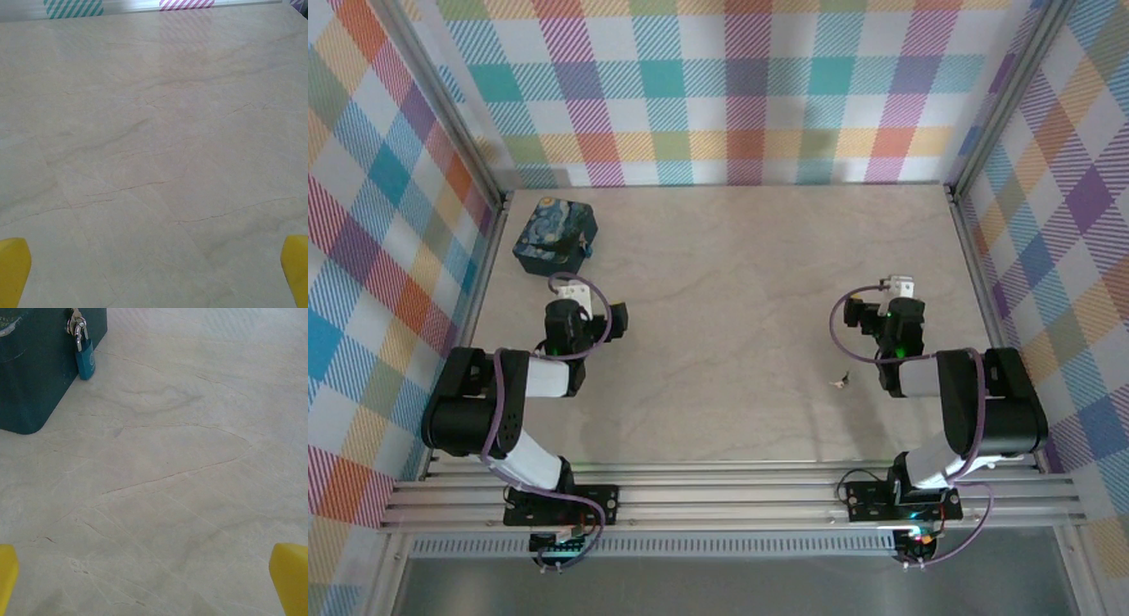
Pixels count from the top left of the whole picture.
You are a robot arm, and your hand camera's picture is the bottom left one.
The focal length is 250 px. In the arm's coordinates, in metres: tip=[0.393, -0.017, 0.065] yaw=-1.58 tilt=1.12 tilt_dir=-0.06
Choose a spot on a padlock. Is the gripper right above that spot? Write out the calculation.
Padlock: pixel (85, 356)
Going straight down, the gripper lands at: (134, 586)
Gap right in the image ≈ -0.045 m
Gap up in the image ≈ 0.166 m
Image right, in the arm's axes = (cos(yaw), sin(yaw)) = (cos(-1.58), sin(-1.58)) = (-0.009, -1.000)
Image up, in the arm's axes = (-sin(yaw), cos(yaw)) = (1.000, -0.009)
Move = gap right * image right + gap up * image up = -0.045 * (-0.009, -1.000) + 0.166 * (1.000, -0.009) = (0.166, 0.044) m
Target = tip + move = (0.393, -0.017) + (0.166, 0.044) = (0.559, 0.027) m
Length of the move = sqrt(0.166^2 + 0.044^2) = 0.172 m
Lined up (within 0.02 m)? 0.172 >= 0.02, so no
